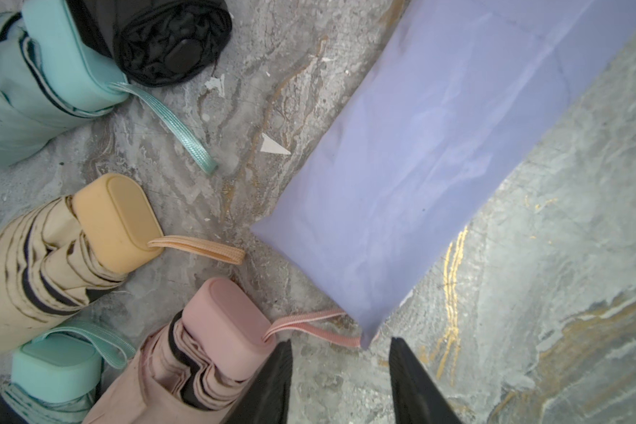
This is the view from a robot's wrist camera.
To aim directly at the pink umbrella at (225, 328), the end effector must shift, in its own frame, down.
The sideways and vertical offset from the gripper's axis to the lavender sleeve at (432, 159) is 3.8 centimetres right and 6.1 centimetres up.
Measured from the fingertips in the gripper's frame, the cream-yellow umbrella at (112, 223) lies 12.5 centimetres left, 2.3 centimetres up and 5.4 centimetres forward.
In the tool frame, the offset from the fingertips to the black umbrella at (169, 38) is 8.4 centimetres left, 10.5 centimetres up and 7.9 centimetres forward.
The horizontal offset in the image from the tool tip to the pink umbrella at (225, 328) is 6.0 centimetres left.
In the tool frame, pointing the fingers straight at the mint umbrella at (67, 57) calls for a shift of 13.6 centimetres left and 9.8 centimetres up.
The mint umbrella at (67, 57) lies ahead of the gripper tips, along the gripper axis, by 7.9 centimetres.
